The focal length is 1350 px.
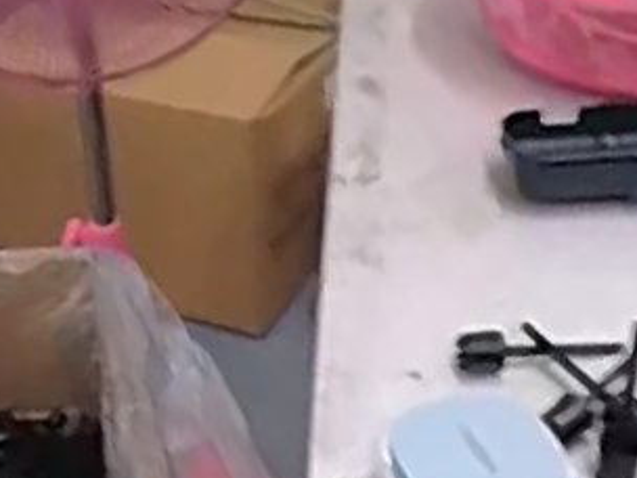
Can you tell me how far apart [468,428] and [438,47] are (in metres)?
0.313

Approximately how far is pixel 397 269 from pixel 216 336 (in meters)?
1.013

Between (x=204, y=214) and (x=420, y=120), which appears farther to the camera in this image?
(x=204, y=214)

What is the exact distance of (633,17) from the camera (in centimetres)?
60.6

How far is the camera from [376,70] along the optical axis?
2.243 feet

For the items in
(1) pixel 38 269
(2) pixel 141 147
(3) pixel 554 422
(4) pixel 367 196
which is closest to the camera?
(3) pixel 554 422

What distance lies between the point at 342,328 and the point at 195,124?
95.3cm

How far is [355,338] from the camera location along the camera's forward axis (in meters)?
0.503

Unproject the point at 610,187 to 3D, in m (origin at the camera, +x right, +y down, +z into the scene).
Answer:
(0.126, -0.022, 0.590)

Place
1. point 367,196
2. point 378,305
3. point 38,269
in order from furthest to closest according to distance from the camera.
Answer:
point 38,269 → point 367,196 → point 378,305

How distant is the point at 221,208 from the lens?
148.9 cm

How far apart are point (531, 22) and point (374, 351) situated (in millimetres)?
206

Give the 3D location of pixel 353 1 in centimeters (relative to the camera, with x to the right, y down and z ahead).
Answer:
(2.0, -13.5, 76.2)

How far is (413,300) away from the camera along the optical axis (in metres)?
0.520

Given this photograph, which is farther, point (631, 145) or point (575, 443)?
point (631, 145)

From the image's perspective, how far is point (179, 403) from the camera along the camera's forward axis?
3.410 ft

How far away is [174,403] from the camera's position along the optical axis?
40.87 inches

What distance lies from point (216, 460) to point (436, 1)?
46.3 centimetres

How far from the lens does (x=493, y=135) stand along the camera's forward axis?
2.013ft

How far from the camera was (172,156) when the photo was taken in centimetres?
144.9

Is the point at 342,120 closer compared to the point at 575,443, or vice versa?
the point at 575,443

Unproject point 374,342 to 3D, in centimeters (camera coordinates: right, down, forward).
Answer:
(2.0, 3.8, 50.1)
